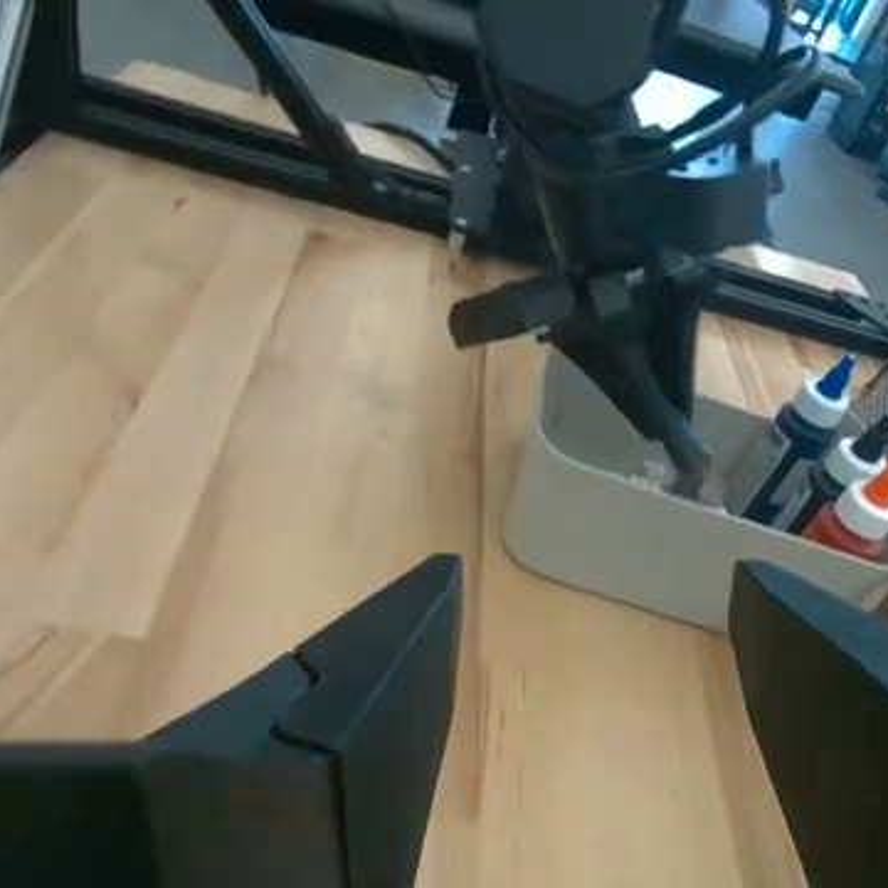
Relative to my fingers, the blue-capped teal vial at (768, 477) is on my right.
Projected onto the approach axis, the distance from the fingertips to the blue-capped teal vial at (768, 477) comes to 34 cm.
